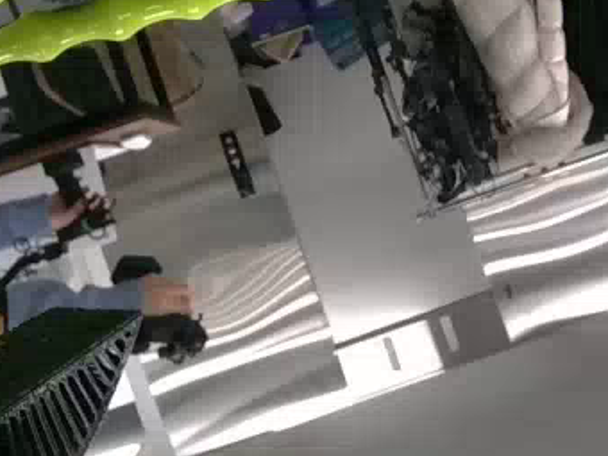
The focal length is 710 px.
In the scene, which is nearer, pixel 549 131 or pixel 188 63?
pixel 188 63

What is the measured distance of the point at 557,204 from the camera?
3.670 m

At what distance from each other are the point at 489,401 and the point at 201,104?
2.247 meters

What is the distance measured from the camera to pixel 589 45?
10.069 ft

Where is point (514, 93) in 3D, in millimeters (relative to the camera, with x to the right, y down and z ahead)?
(1002, -638, 3234)

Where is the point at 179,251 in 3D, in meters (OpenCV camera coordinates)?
(-0.664, 0.118, 3.943)

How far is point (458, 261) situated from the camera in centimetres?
503.9

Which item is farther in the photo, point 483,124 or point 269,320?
point 269,320

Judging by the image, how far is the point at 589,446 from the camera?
9.983 feet

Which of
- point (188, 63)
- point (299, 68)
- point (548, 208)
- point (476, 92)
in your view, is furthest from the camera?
point (299, 68)

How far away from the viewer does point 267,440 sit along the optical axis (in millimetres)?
4604

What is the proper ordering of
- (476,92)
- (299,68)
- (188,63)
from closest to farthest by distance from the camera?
(188,63) < (476,92) < (299,68)

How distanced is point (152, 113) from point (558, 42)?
2034 millimetres

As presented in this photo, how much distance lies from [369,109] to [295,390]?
2.011 metres

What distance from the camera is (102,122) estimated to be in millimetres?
1679

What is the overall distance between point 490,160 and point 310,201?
6.561ft

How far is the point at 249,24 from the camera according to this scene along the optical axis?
4056 millimetres

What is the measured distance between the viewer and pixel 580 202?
3.661 meters

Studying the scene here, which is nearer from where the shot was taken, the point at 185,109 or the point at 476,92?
the point at 476,92

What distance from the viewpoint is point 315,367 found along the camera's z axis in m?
4.007

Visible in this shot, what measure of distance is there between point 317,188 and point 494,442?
2.298 metres

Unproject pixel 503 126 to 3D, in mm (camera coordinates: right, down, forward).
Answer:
(1000, -510, 3418)

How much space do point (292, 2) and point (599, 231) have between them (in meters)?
2.163
